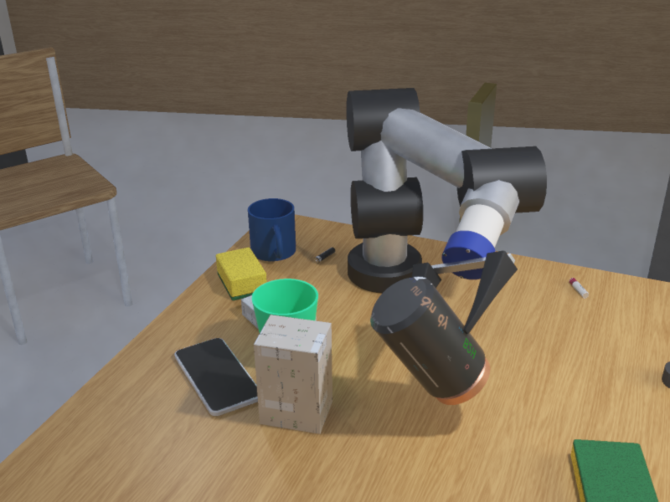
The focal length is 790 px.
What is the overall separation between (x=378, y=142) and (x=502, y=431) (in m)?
0.44

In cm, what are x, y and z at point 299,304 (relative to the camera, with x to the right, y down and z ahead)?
(-4.8, 7.1, 105.3)

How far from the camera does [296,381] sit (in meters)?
0.90

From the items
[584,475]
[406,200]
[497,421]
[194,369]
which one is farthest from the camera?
[406,200]

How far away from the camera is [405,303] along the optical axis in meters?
0.85

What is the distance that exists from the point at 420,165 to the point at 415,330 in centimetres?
34.2

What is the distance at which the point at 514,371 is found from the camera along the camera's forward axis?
1030 millimetres

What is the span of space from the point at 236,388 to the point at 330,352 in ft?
0.47

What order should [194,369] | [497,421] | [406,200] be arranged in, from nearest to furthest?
[497,421]
[194,369]
[406,200]

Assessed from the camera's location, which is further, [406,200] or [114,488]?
[406,200]

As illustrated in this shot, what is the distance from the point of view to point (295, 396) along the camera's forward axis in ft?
3.00

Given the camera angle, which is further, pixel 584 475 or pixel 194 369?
pixel 194 369

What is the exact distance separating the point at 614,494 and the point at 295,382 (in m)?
0.36

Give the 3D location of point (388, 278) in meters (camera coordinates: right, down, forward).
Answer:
(0.080, 0.041, 1.180)

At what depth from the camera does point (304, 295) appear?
1043mm

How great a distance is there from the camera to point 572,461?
885 millimetres

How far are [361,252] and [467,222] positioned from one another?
291 millimetres

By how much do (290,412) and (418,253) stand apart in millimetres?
400

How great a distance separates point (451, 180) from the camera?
1068mm

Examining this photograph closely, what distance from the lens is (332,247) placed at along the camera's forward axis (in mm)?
1303

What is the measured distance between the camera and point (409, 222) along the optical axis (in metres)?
1.15

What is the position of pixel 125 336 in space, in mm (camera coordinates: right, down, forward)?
(-714, 292, 2679)

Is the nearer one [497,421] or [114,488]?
[114,488]
